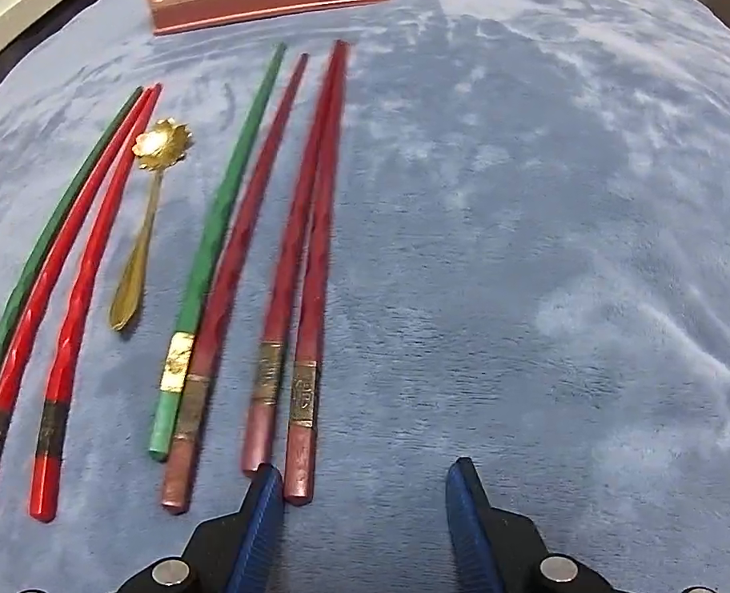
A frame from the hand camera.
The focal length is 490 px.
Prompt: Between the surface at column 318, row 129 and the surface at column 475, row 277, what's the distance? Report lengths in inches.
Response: 4.1

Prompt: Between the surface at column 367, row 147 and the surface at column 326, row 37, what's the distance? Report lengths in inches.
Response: 4.7

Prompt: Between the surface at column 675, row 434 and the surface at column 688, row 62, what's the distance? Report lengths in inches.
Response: 10.0

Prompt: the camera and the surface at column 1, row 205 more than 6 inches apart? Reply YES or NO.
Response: YES.

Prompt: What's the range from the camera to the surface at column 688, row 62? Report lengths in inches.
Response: 9.4

